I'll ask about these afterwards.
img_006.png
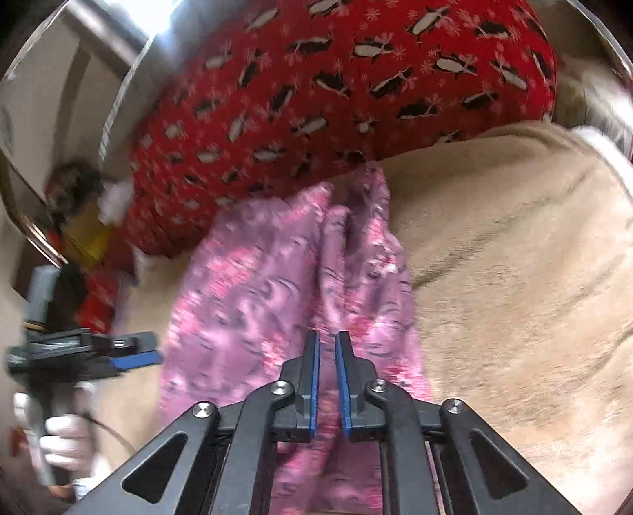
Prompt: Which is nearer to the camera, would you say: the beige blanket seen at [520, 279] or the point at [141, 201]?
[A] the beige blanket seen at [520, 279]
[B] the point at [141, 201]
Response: A

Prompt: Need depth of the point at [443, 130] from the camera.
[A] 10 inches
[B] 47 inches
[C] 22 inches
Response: A

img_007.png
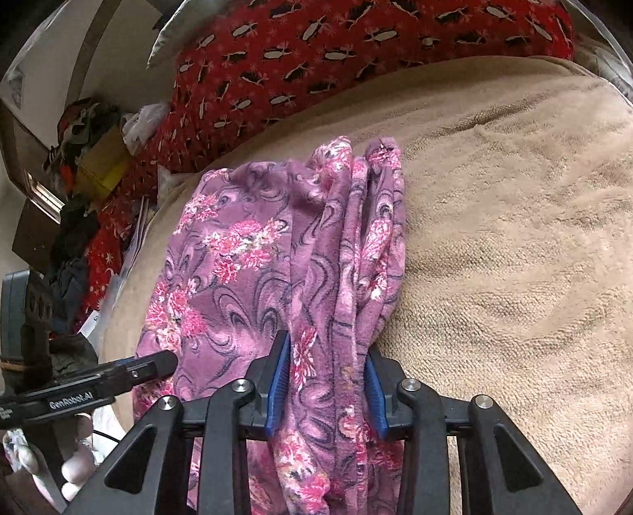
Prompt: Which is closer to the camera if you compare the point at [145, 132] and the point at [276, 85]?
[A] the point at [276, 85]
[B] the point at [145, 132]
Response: A

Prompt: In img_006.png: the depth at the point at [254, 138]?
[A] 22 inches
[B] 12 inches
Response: B

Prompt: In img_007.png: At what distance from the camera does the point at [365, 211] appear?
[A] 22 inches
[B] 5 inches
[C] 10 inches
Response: B

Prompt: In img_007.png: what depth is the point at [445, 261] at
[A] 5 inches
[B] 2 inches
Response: A

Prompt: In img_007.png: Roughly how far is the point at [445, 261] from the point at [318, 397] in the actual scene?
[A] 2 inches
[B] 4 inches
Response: B

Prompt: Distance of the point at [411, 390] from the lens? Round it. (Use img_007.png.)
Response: 3 inches

